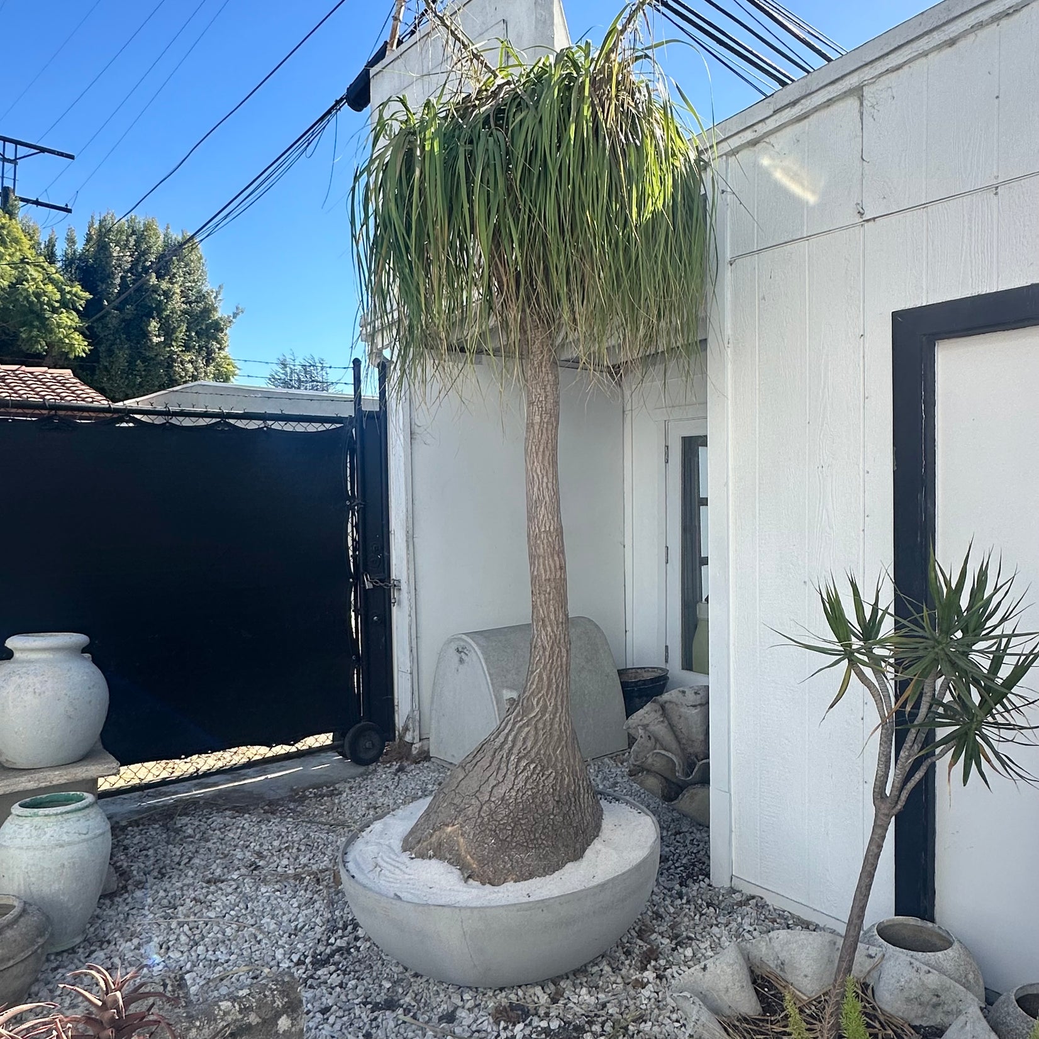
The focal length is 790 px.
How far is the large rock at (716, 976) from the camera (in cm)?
176.2
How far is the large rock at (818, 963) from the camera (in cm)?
187.7
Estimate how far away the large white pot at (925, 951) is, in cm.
201.6
